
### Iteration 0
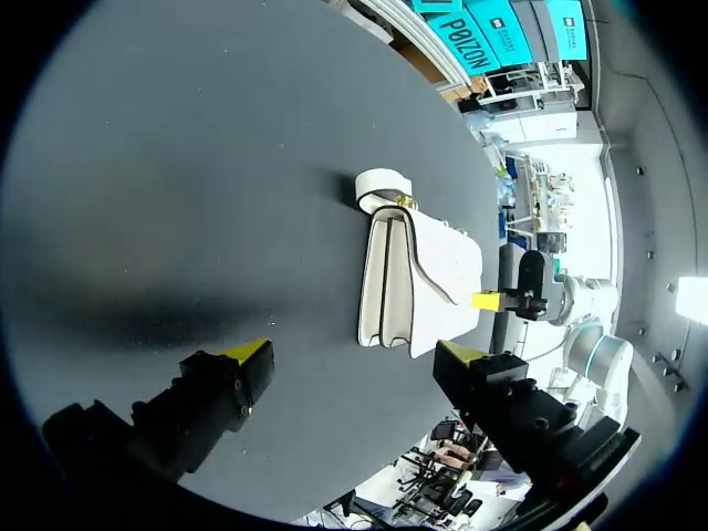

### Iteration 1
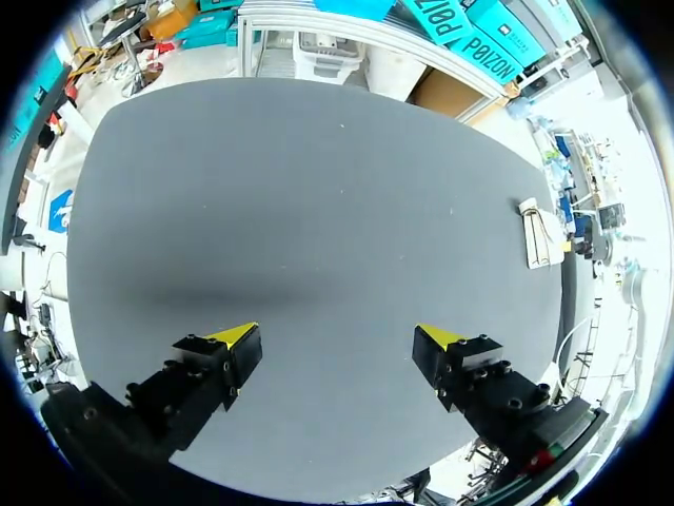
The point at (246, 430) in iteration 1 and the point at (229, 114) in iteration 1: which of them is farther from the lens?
point at (229, 114) in iteration 1
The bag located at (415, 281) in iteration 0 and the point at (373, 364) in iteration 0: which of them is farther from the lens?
point at (373, 364) in iteration 0
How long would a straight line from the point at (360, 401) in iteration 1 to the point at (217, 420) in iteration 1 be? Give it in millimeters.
182
